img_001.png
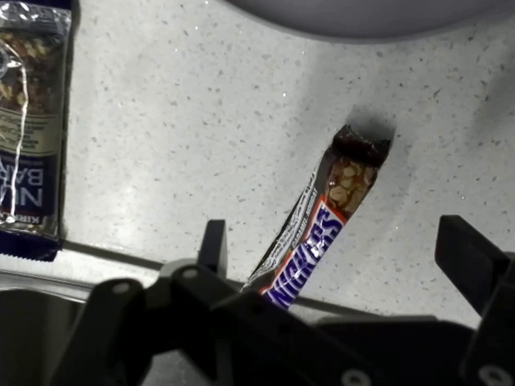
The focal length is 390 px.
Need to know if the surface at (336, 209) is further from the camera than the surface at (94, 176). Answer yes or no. no
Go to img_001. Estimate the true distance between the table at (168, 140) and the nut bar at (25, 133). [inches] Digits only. 2.9
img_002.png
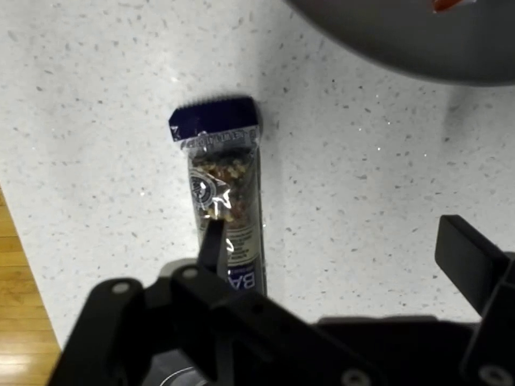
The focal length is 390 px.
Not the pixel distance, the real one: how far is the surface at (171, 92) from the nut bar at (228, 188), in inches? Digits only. 2.2
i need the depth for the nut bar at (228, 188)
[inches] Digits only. 8.0
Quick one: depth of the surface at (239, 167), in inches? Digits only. 7.9
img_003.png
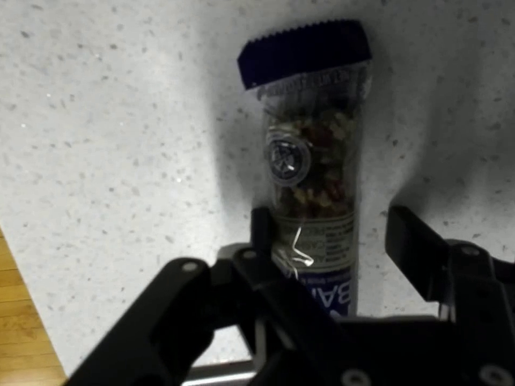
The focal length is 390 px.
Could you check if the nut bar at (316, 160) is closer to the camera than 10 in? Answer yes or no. yes
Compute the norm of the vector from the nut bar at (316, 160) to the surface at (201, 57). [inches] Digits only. 2.2
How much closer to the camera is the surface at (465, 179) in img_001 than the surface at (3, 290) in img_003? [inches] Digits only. 43.6
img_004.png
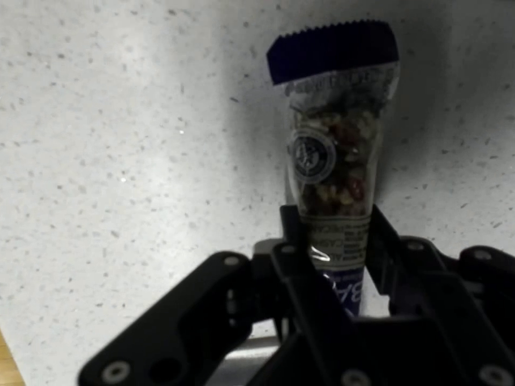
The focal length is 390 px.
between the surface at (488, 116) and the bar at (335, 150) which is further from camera surface at (488, 116)
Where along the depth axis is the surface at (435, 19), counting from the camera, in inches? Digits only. 6.0
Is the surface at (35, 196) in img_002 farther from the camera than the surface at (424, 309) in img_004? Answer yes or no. yes
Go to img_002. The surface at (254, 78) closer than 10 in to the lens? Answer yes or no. yes
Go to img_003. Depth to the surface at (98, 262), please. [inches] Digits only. 7.1
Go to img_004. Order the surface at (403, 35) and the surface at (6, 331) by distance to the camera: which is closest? surface at (403, 35)
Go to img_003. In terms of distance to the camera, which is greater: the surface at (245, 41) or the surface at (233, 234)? surface at (233, 234)
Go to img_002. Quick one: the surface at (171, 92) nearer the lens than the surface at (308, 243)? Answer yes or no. yes
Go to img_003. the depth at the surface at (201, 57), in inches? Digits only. 5.6
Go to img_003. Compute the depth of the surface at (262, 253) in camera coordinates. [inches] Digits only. 5.0
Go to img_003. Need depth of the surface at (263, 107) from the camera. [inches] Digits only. 5.7
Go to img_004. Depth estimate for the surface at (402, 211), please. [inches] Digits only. 7.4
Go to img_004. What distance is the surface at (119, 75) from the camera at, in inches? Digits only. 6.2
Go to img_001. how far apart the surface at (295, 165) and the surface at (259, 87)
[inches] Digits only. 1.9
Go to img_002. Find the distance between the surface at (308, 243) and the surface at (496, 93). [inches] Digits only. 5.0
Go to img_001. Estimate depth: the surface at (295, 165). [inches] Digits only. 8.9
